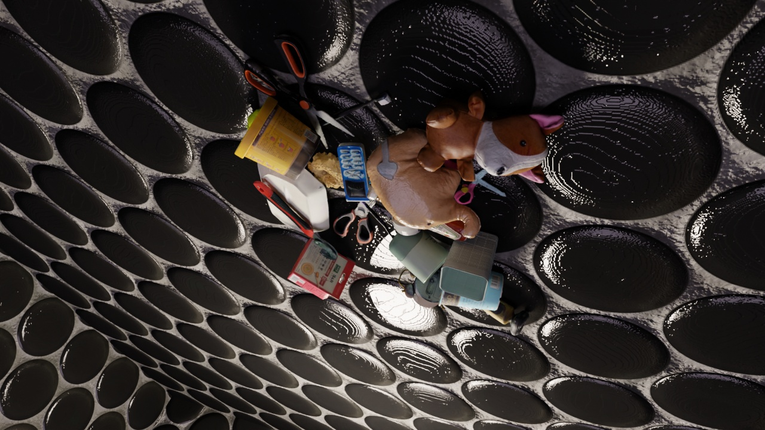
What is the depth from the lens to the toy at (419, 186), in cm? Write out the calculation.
Edge pixels: (392, 136), (473, 238)
Real size across the view ≈ 22.6 cm
Apparent size = √((473 − 392)² + (238 − 136)²) = 130 px
Focal length ≈ 550 px
Distance from the camera = focal length × real size ÷ apparent size = 550 × 22.6 ÷ 130 = 95.6 cm
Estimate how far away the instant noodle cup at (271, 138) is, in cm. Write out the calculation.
Edge pixels: (248, 121), (315, 149)
Real size across the view ≈ 12.9 cm
Apparent size = √((315 − 248)² + (149 − 121)²) = 73 px
Distance from the camera = focal length × real size ÷ apparent size = 550 × 12.9 ÷ 73 = 97.2 cm
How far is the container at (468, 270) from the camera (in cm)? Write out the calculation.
Edge pixels: (480, 231), (462, 296)
Real size across the view ≈ 13.2 cm
Apparent size = √((480 − 462)² + (296 − 231)²) = 67 px
Distance from the camera = focal length × real size ÷ apparent size = 550 × 13.2 ÷ 67 = 108.4 cm
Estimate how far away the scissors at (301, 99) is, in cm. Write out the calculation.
Edge pixels: (285, 37), (346, 134)
Real size across the view ≈ 19.9 cm
Apparent size = √((346 − 285)² + (134 − 37)²) = 115 px
Distance from the camera = focal length × real size ÷ apparent size = 550 × 19.9 ÷ 115 = 95.2 cm
